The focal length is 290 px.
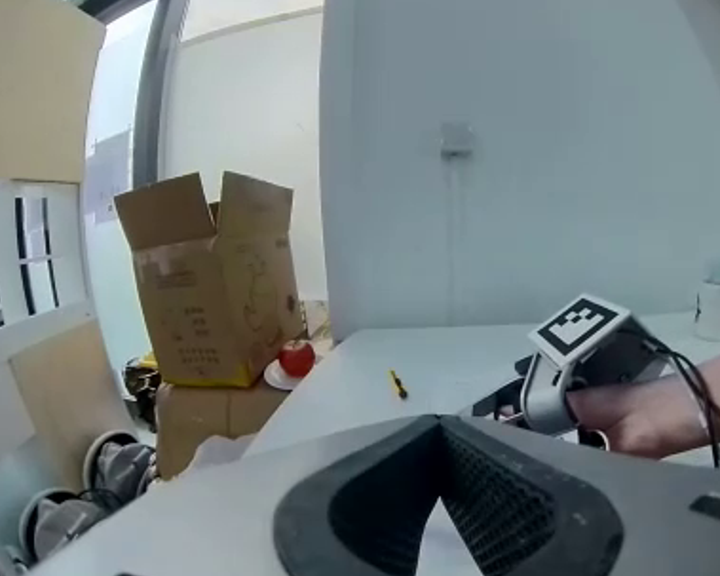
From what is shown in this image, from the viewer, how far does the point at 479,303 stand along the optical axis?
0.759 m

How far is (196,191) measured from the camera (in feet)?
1.613

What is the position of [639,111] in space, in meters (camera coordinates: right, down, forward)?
(0.835, -0.568, 0.532)

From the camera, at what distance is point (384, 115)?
70.2 centimetres

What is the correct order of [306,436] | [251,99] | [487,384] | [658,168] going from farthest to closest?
[251,99] > [658,168] > [487,384] > [306,436]

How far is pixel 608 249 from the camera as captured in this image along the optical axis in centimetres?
64.8

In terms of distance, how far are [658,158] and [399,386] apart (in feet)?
3.417

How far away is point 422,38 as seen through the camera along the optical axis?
2.082 feet

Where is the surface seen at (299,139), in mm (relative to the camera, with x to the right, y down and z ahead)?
(-263, -589, 1099)

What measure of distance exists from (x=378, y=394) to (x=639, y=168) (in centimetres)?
98.3

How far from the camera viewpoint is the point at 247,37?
1061mm

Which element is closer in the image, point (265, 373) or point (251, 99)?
point (265, 373)

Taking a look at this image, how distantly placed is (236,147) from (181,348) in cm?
93.1

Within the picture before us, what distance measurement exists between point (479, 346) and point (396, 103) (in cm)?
66.1

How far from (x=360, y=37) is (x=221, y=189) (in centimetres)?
59.3

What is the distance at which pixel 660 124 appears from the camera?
0.521 metres

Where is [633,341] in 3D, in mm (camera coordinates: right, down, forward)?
(188, 41, 143)

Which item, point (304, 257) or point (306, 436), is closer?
point (306, 436)

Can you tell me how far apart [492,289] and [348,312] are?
41.5 centimetres

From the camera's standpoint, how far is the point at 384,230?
0.767 metres

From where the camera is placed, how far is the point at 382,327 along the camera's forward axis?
32.22 inches

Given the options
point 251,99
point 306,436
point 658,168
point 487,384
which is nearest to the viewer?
point 306,436

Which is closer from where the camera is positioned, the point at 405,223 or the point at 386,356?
the point at 386,356
